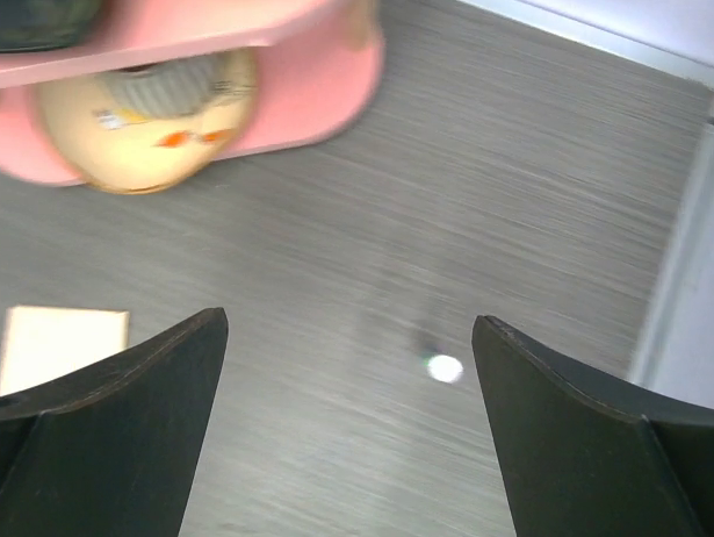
**Question:** How far is the point at (334,152) from where the picture was taken?
1) 29.0 cm
2) 18.9 cm
3) 12.3 cm
4) 44.6 cm
**Answer:** 4

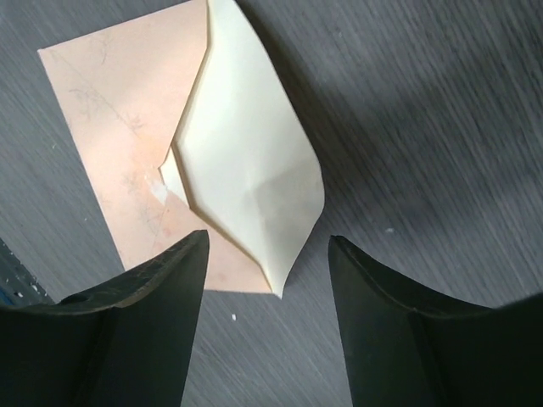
**Question:** How far is the point at (489,41) from where the picture was taken?
1) 12.2 cm
2) 3.1 cm
3) 1.5 cm
4) 6.1 cm
**Answer:** 1

